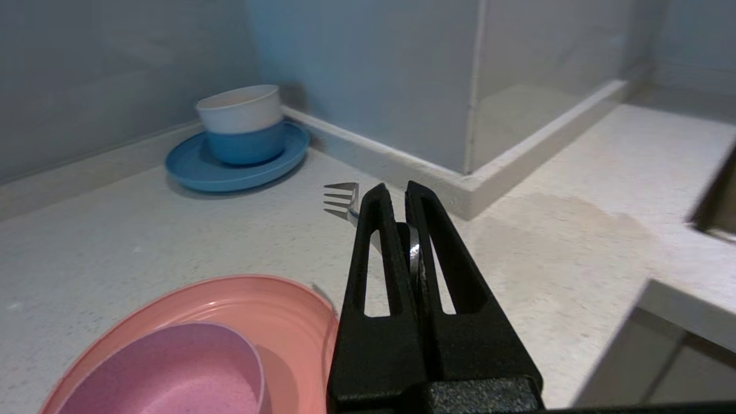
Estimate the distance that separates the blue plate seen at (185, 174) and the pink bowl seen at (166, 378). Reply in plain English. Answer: Around 34.1 centimeters, point to point.
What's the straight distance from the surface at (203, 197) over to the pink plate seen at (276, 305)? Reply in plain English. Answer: That's roughly 24.8 centimeters.
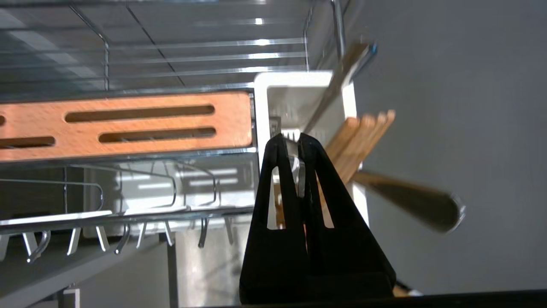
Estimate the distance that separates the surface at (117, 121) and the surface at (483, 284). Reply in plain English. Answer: Around 29.4 centimeters, point to point.
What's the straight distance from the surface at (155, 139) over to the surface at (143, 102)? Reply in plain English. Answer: That's roughly 2.8 centimeters.
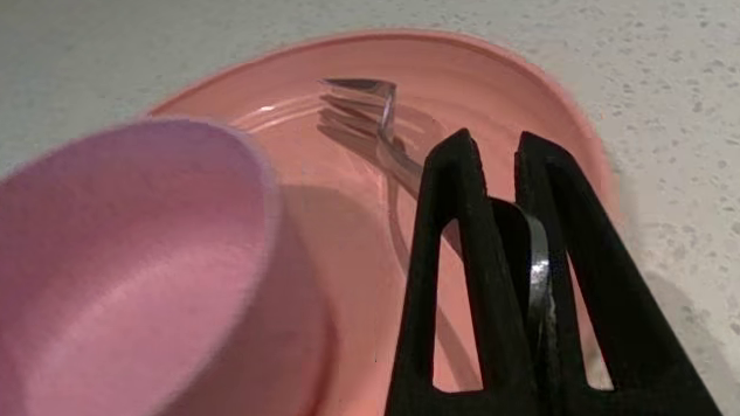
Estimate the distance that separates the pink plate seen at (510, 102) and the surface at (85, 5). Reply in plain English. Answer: Around 33.1 centimeters, point to point.
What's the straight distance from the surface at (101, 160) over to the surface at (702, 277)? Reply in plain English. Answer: That's roughly 18.4 centimeters.
